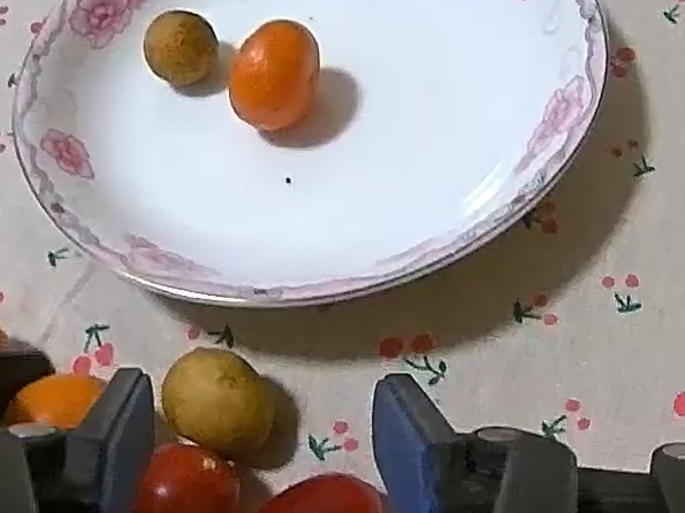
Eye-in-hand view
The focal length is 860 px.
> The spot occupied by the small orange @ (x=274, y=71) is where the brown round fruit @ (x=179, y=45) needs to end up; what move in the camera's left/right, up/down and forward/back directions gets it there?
3.2 cm to the right; 1.3 cm down; 2.5 cm back
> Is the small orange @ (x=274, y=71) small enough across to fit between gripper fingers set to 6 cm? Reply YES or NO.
YES
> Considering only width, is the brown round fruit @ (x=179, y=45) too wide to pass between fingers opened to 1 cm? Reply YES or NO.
YES
